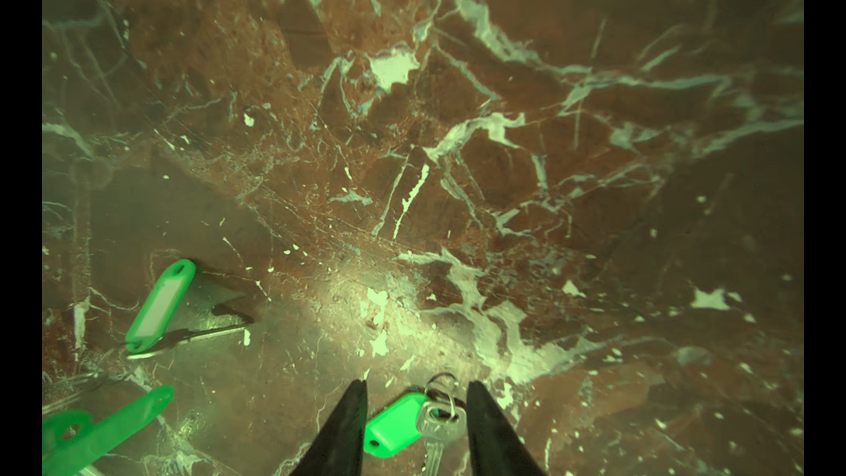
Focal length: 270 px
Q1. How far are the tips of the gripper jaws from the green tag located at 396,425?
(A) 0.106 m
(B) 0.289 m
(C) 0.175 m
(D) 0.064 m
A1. (D) 0.064 m

